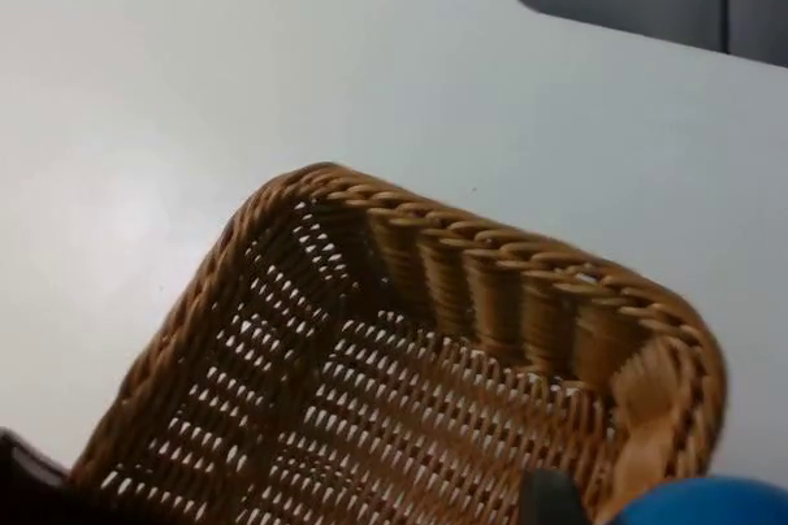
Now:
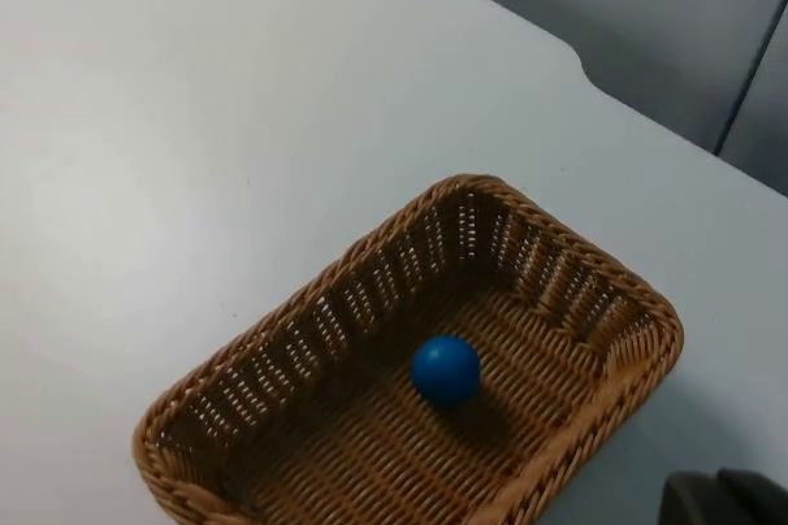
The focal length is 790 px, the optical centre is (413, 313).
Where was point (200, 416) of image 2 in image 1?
out of view
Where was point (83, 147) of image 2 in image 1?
out of view
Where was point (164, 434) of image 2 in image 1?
out of view
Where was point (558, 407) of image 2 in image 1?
hidden
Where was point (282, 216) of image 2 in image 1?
hidden
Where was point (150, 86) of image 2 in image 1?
[44, 200]
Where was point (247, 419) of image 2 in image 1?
out of view
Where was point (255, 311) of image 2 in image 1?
hidden
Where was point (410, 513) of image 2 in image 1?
out of view
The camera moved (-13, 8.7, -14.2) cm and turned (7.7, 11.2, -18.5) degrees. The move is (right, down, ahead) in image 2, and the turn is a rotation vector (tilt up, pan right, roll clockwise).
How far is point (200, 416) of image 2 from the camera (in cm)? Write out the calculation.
Same point in image 1: out of view, so can't triangulate
Estimated depth ~ 46.9 cm
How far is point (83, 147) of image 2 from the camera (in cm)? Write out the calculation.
Same point in image 1: out of view, so can't triangulate
Estimated depth ~ 64.9 cm
